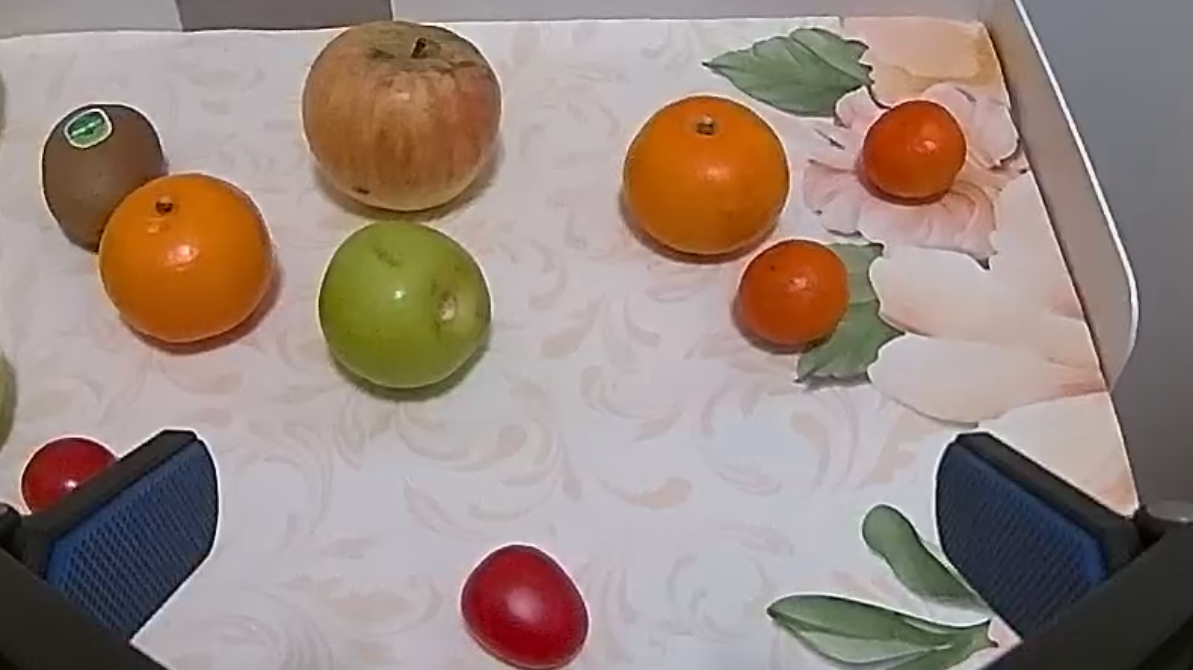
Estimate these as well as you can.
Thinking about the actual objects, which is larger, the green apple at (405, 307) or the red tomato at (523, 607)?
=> the green apple
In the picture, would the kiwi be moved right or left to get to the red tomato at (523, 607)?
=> right
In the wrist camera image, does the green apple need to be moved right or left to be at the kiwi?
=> left
